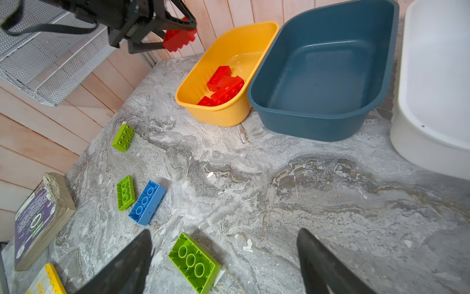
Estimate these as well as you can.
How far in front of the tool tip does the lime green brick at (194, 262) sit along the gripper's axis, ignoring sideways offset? ~0.060 m
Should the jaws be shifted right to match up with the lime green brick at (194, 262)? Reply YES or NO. NO
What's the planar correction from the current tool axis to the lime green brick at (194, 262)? left: 0.039 m; down: 0.125 m
